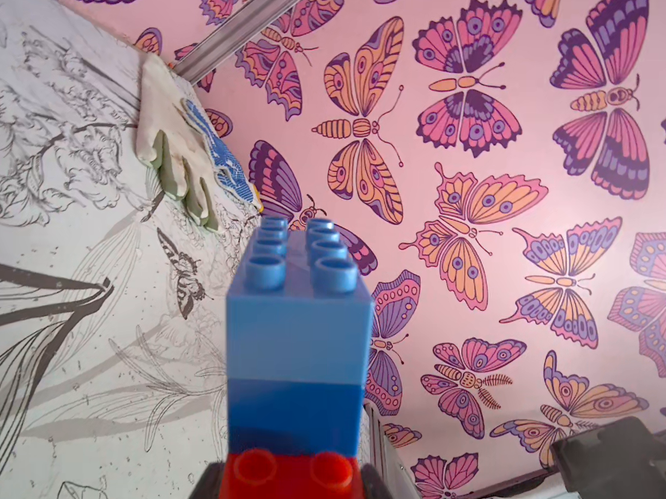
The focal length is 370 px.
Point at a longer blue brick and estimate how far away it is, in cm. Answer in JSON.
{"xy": [293, 418], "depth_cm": 8.8}
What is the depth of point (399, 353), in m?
0.760
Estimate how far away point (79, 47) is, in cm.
38.4
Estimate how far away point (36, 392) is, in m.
0.189
